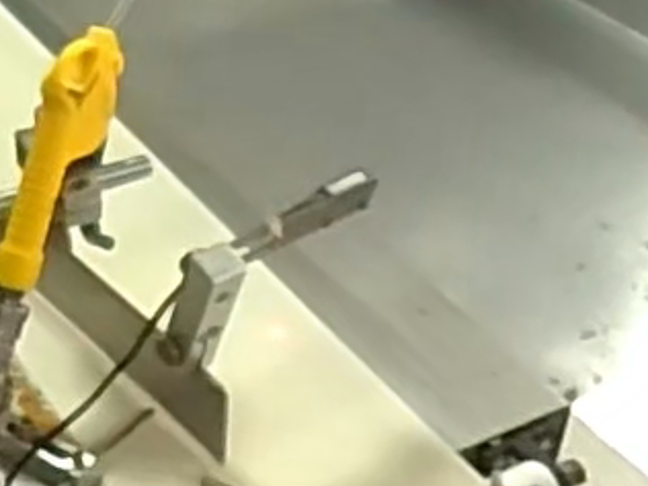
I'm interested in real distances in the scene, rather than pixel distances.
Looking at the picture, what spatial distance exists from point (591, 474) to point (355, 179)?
0.653 feet

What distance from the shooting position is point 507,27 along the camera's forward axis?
42.98 inches

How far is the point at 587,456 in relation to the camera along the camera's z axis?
0.668 m

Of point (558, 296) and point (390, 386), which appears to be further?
point (558, 296)

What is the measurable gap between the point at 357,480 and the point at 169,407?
0.101 meters

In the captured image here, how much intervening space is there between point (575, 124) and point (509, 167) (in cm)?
8.8

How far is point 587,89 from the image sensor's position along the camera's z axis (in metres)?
1.014

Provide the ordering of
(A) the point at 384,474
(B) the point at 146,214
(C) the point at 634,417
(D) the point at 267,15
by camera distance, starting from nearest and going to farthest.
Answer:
1. (A) the point at 384,474
2. (C) the point at 634,417
3. (B) the point at 146,214
4. (D) the point at 267,15

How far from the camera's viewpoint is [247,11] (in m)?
1.046

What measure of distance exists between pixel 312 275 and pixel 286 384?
0.109m

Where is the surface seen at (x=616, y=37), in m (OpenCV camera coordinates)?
(0.241, -0.170, 1.084)

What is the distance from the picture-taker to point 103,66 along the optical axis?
1.981 ft

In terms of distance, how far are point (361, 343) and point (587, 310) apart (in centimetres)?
14.7

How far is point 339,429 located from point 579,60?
0.528m

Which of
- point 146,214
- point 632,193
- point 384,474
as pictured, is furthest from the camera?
point 632,193

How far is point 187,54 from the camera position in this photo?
935 mm

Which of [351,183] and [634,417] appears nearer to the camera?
[351,183]

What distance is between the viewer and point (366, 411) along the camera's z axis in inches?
25.04

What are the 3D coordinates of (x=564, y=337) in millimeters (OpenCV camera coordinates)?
(137, 55, 735)

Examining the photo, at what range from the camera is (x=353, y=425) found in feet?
2.061

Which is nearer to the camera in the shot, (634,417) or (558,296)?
(634,417)

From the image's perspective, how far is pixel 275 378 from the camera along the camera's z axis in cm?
64.9

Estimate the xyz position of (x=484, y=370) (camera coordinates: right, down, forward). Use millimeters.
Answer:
(88, 70, 697)
